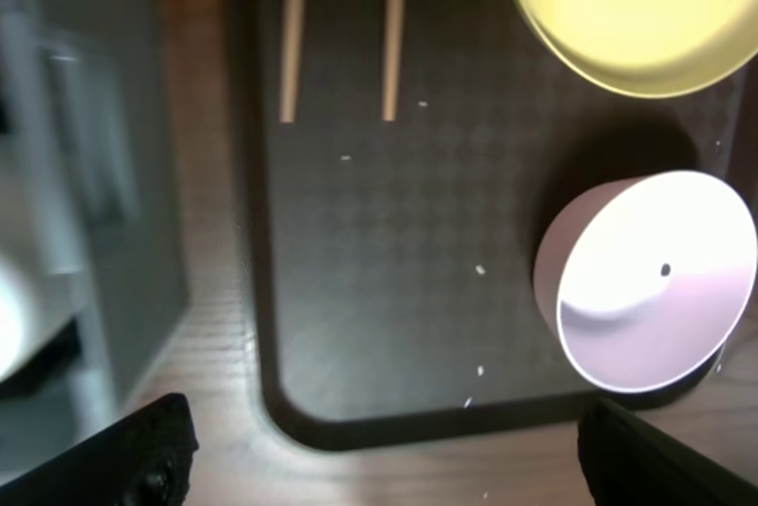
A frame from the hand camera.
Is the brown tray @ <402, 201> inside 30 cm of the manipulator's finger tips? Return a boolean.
True

